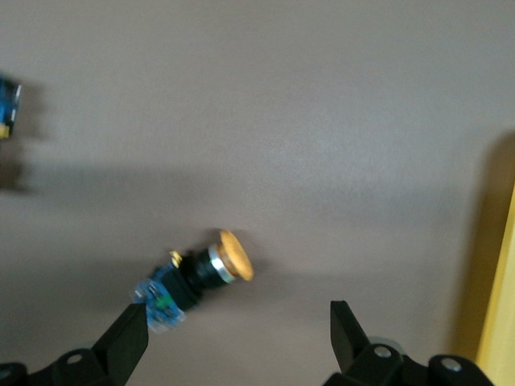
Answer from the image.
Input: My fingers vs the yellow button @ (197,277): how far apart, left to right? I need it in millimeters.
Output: It's 30 millimeters to the left.
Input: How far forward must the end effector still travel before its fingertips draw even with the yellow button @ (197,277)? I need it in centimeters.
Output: 4.3 centimeters ahead.
